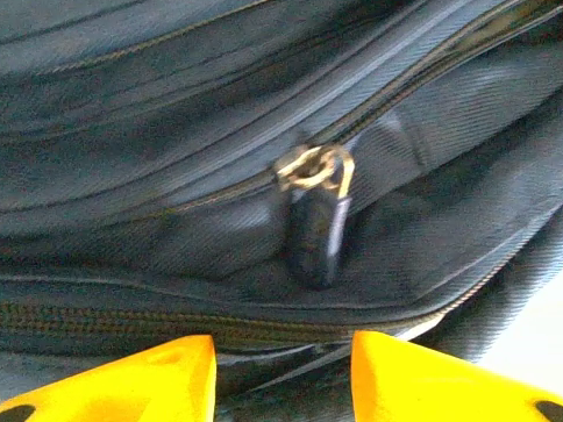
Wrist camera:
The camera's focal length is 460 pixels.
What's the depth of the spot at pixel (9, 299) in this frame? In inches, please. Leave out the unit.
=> 3.4
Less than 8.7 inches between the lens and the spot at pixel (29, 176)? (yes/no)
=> yes
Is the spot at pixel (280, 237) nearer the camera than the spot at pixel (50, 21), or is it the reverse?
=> spot at pixel (50, 21)
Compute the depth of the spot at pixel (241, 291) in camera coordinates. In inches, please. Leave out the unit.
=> 4.0
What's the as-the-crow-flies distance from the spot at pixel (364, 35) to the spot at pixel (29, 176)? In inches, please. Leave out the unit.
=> 2.9
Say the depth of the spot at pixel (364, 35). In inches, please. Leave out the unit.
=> 3.8
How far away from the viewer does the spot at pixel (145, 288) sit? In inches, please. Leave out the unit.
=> 3.7
